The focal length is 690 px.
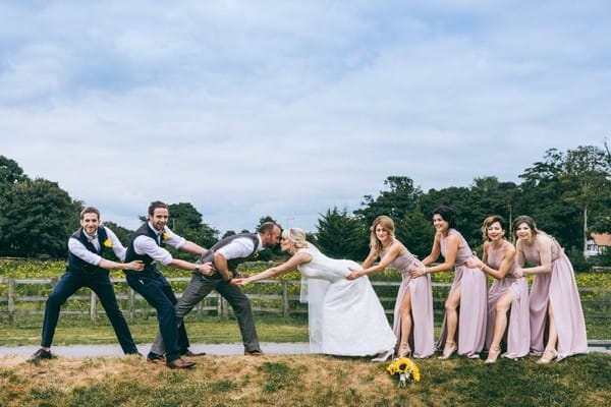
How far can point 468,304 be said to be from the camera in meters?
10.6

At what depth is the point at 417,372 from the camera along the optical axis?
31.9ft

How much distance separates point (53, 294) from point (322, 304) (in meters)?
3.89

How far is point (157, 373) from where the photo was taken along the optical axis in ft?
31.8

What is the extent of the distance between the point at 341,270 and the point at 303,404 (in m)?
2.08

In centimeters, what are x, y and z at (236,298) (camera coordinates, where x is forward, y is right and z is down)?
(1031, -103, 143)

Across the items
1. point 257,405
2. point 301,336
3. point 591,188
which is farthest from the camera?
point 591,188

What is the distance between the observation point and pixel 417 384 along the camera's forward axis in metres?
9.64

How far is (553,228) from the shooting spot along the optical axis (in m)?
79.1

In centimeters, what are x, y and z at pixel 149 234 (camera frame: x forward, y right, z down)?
(965, -220, 44)

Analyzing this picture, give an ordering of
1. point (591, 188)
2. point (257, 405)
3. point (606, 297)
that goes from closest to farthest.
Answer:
point (257, 405)
point (606, 297)
point (591, 188)

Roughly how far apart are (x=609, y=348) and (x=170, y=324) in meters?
10.7

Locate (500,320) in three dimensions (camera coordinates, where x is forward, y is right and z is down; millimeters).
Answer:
(10406, 2955, 1767)

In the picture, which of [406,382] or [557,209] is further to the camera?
[557,209]

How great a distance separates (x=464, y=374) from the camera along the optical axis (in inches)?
391

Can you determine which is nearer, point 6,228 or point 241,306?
point 241,306

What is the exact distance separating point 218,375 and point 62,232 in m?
71.3

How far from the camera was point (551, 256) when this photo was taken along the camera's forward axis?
34.7 feet

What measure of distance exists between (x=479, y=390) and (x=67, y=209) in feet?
245

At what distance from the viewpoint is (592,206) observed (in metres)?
73.2

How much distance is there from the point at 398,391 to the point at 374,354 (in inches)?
34.3

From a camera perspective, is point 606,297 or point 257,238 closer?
point 257,238

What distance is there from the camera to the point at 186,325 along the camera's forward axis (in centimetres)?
2008
